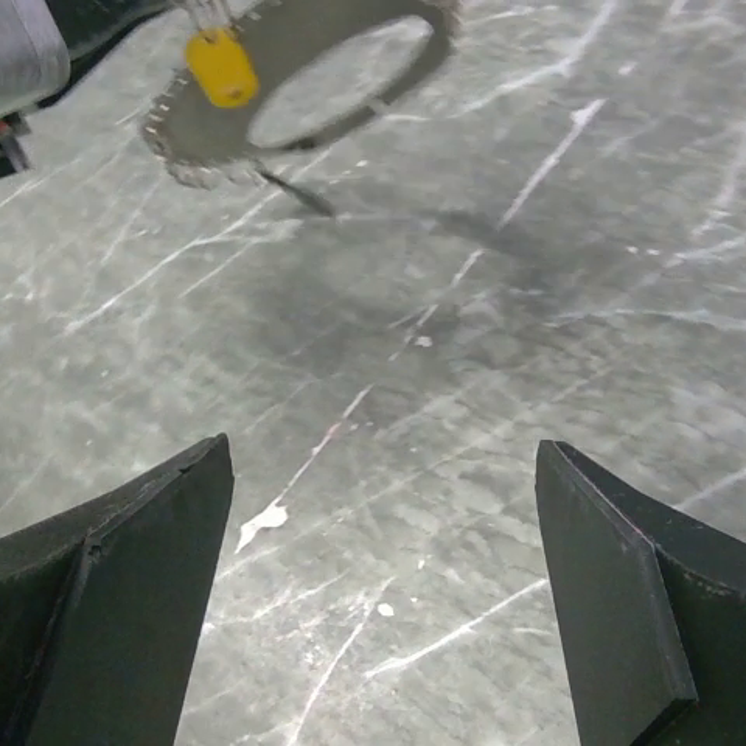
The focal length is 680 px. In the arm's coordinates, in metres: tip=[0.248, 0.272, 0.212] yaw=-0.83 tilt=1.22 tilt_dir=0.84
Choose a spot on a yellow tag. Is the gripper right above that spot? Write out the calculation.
Yellow tag: pixel (216, 55)
Going straight down, the gripper lands at: (512, 539)
Offset right in the picture ~ -0.086 m
Offset up in the picture ~ 0.173 m
Picture right, in the arm's axes = (cos(yaw), sin(yaw)) = (cos(-0.83), sin(-0.83)) = (0.675, -0.738)
Picture up, in the arm's axes = (-sin(yaw), cos(yaw)) = (0.738, 0.675)
Move = offset right * picture right + offset up * picture up = -0.086 * (0.675, -0.738) + 0.173 * (0.738, 0.675) = (0.070, 0.180) m
Target = tip + move = (0.248, 0.272) + (0.070, 0.180) = (0.318, 0.452) m
Distance to move = sqrt(0.070**2 + 0.180**2) = 0.193 m
Lined up (within 0.02 m)? 0.193 >= 0.02, so no
